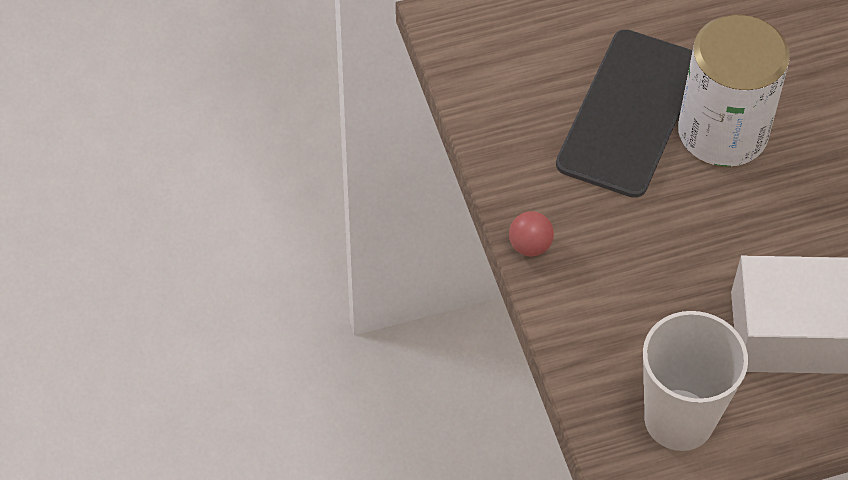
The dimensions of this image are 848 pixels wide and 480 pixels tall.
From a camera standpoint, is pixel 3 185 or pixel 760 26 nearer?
pixel 760 26

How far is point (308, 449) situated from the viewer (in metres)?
2.332

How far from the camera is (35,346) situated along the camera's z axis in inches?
94.81

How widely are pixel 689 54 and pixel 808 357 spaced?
0.307m

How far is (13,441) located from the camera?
2.335m

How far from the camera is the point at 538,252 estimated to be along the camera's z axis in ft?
4.887

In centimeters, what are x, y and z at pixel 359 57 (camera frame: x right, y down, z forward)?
(-6.6, -18.6, 196.3)

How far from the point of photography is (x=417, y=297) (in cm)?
239.1

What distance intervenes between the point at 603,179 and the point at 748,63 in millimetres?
151

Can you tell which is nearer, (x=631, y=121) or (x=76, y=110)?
(x=631, y=121)

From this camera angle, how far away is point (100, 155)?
2.570 meters

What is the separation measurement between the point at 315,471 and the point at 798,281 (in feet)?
3.296

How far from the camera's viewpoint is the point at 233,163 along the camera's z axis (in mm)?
2564

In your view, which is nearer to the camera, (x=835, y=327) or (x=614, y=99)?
(x=835, y=327)

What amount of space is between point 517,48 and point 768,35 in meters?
0.229

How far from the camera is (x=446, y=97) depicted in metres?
1.592

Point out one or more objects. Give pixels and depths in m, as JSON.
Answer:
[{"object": "can", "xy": [732, 90], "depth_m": 1.469}, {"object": "ball", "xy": [531, 233], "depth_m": 1.480}]

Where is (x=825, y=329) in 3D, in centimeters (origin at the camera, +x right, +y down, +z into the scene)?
(29.4, 6.6, 141.0)
